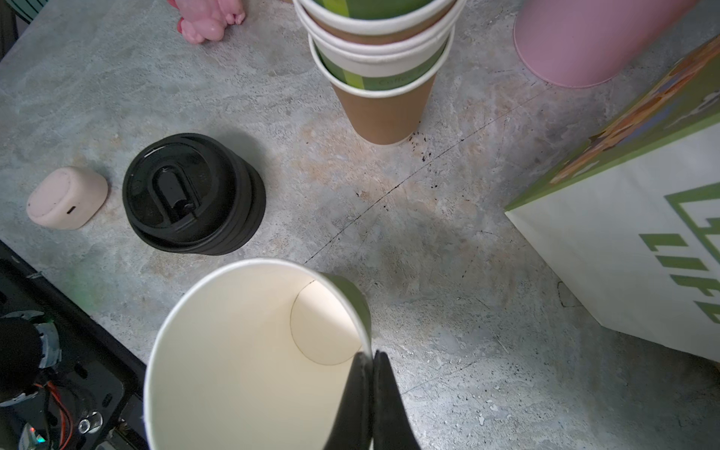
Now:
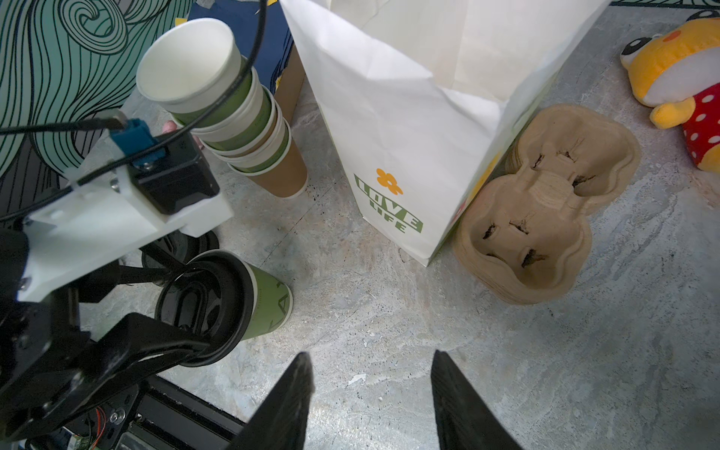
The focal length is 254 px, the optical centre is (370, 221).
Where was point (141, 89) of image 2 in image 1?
out of view
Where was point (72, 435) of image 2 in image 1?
[27, 424]
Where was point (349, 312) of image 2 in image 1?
[461, 362]
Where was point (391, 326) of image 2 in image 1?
[528, 404]
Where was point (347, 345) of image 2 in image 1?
[452, 414]
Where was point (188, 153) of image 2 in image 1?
moved
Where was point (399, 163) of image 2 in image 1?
out of view
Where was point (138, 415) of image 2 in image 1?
[122, 420]
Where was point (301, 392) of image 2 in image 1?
on the gripper
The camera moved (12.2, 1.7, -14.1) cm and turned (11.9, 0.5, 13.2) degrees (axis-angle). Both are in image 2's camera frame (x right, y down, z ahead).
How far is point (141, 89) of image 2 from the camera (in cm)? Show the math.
Match in image 1: out of view, so can't triangulate
Depth ~ 20.5 cm
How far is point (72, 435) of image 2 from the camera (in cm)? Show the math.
Match in image 1: (27, 424)
Lens distortion: small, but non-square pixels can throw off triangulation
Depth ~ 30.7 cm
